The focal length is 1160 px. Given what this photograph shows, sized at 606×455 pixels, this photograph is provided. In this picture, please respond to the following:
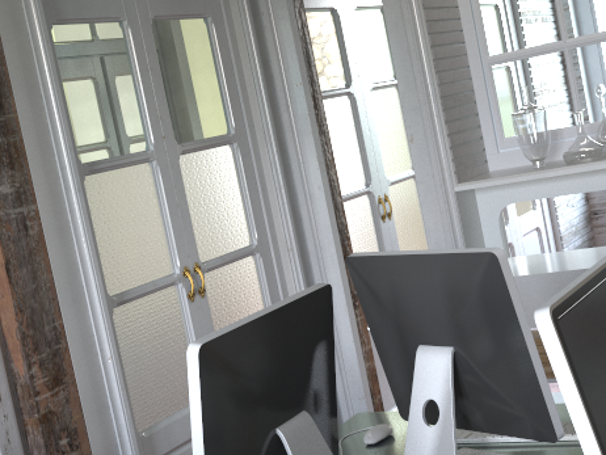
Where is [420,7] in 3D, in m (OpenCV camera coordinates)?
(0.41, -0.77, 4.08)

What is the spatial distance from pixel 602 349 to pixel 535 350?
58 centimetres

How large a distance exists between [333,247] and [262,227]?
0.97 ft

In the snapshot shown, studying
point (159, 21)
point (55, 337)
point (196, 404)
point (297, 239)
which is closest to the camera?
point (196, 404)

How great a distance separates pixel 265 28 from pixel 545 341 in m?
2.93

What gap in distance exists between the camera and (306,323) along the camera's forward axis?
2.18 meters

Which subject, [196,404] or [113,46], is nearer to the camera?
[196,404]

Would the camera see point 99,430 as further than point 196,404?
Yes

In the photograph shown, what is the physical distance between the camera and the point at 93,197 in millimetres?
3502

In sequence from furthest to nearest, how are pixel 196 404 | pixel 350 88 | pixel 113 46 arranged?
pixel 350 88 → pixel 113 46 → pixel 196 404

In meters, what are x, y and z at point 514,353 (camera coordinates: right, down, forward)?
(0.42, 0.25, 2.33)

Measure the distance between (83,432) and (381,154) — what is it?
94.5 inches

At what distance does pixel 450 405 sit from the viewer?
242 cm

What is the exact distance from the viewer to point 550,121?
14.1 ft

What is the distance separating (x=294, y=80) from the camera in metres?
4.36

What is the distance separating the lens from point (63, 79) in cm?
345

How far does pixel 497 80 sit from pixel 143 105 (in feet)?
4.57

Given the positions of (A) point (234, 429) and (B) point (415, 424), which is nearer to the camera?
(A) point (234, 429)

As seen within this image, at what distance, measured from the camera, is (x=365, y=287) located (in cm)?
262

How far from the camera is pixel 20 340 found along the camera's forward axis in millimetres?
3074

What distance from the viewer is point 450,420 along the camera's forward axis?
7.93 feet

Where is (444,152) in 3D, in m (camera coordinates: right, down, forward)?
(0.50, -0.26, 4.13)

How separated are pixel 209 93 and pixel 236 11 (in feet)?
1.18
